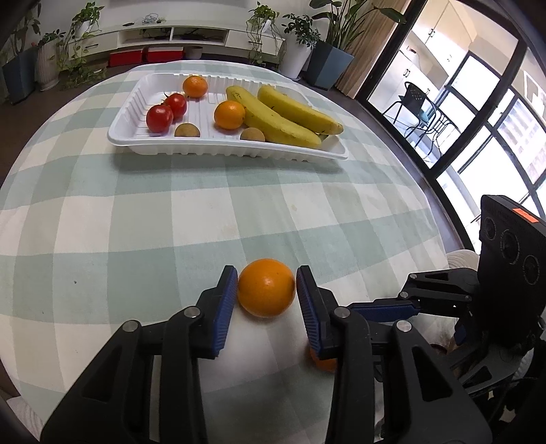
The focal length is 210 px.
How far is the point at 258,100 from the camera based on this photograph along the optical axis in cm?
26.1

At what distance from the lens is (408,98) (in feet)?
6.508

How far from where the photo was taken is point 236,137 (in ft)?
0.826

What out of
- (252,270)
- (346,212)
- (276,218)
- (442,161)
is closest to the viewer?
(252,270)

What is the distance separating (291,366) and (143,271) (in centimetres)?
13.1

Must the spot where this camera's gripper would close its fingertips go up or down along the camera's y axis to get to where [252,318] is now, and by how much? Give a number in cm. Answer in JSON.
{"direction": "down", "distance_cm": 3.7}

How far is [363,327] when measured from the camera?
0.062 metres

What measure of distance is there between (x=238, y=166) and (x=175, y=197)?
7.7cm

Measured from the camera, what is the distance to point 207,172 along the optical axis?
0.204 meters

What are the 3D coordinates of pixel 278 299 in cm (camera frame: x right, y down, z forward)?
(0.7, 4.5, 11.2)

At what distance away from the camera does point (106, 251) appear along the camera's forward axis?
12.9 cm

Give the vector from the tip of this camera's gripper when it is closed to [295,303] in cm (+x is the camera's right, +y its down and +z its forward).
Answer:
(2.3, 3.1, 2.6)

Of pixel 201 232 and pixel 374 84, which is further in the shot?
pixel 374 84

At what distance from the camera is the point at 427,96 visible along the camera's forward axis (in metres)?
1.835

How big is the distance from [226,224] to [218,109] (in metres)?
0.157

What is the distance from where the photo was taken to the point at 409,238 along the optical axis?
0.827 ft

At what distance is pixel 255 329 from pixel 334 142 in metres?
0.254

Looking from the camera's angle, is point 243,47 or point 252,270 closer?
point 252,270

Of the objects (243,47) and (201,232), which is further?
(243,47)

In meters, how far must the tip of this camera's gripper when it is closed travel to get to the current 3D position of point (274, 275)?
0.014

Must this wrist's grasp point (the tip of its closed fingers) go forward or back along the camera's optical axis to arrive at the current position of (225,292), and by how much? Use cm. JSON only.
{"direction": "back", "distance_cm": 3.7}

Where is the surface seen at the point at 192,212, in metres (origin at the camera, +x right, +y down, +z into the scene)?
(-0.063, -0.006, 0.173)

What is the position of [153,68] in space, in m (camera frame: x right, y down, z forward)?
(-0.246, -0.328, 0.322)

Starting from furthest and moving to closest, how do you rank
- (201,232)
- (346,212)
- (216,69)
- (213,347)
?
(216,69)
(346,212)
(201,232)
(213,347)

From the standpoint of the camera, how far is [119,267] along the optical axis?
0.417ft

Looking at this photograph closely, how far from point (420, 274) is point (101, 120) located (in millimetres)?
405

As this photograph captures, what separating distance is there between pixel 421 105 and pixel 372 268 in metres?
2.905
